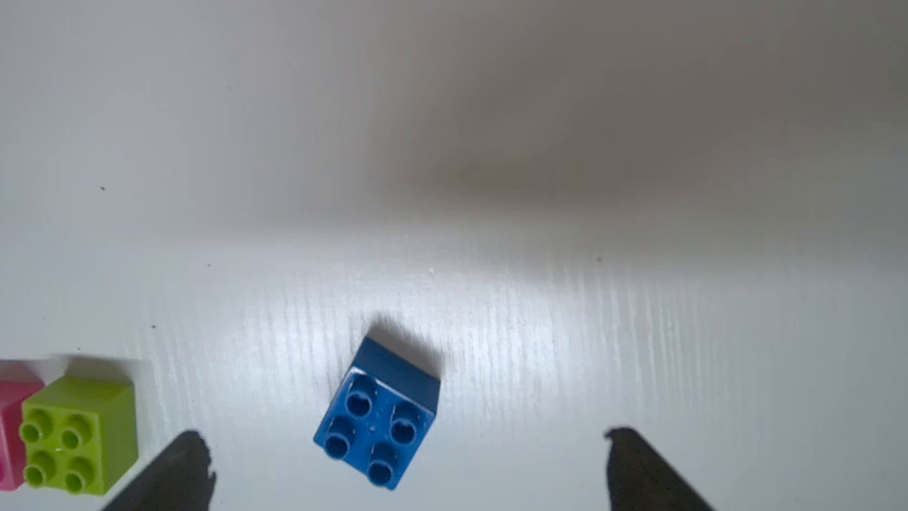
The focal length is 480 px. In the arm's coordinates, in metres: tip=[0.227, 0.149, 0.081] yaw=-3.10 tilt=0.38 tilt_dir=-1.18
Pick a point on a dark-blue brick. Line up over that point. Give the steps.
Dark-blue brick: pixel (376, 411)
Going straight down, the gripper lands at: (430, 318)
Offset right in the picture ≈ -0.016 m
Offset up in the picture ≈ -0.024 m
Picture right, in the arm's axes = (cos(yaw), sin(yaw)) = (cos(-3.10), sin(-3.10)) = (-0.999, -0.042)
Picture up, in the arm's axes = (-sin(yaw), cos(yaw)) = (0.042, -0.999)
Move = offset right · picture right + offset up · picture up = -0.016 · (-0.999, -0.042) + (-0.024) · (0.042, -0.999) = (0.015, 0.025) m
Goal = tip + move = (0.227, 0.149) + (0.015, 0.025) = (0.242, 0.174) m
Length of the move = √(0.015² + 0.025²) = 0.029 m
Lined up to begin with (within 0.02 m)? 0.029 ≥ 0.02, so no
